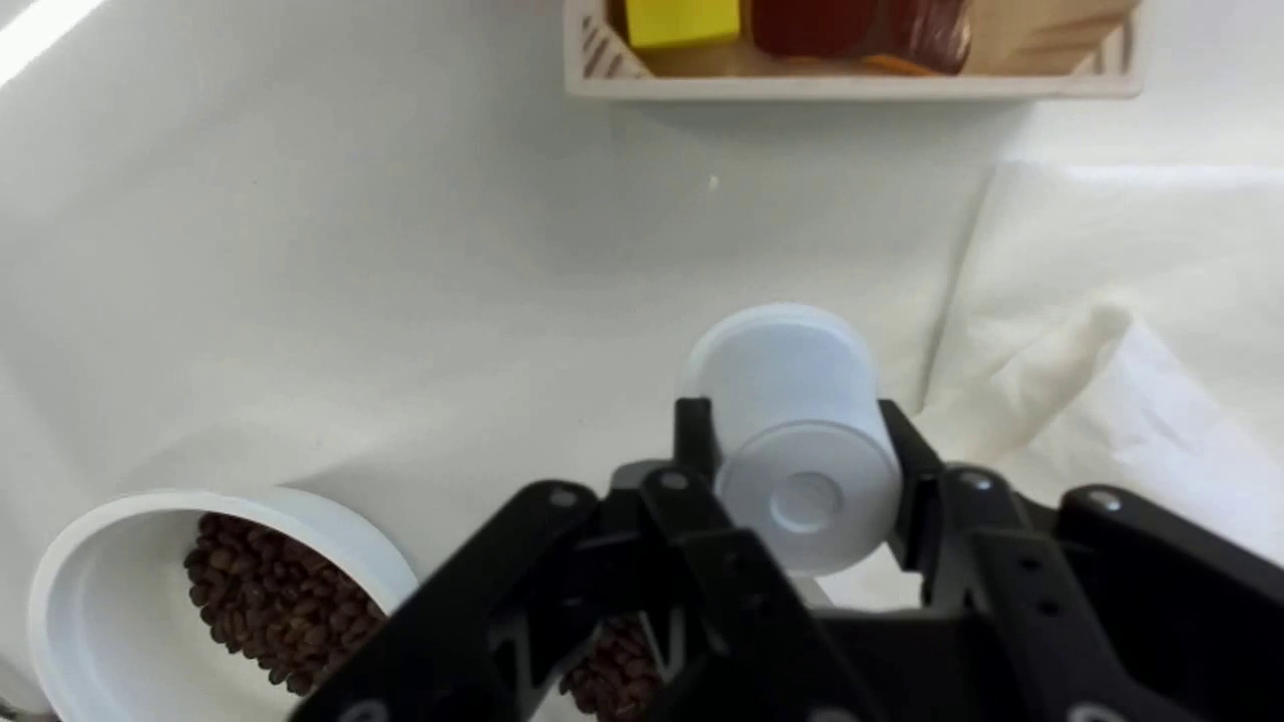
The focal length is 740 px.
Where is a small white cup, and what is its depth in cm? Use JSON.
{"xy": [782, 372], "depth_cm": 14.9}
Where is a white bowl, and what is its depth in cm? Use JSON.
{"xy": [126, 655], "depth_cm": 29.6}
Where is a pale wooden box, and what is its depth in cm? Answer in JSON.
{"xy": [1058, 48], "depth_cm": 18.4}
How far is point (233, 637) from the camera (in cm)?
31.0
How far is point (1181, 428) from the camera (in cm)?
21.1
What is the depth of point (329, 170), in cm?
25.1
